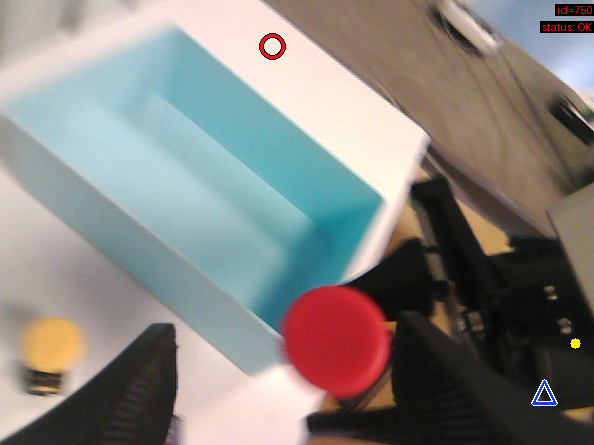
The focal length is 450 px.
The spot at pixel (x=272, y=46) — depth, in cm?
73.9 cm
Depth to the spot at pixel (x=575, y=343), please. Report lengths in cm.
16.0 cm
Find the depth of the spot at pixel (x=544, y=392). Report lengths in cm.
16.2 cm
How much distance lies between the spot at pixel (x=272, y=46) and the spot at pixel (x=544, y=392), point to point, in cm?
67.2 cm
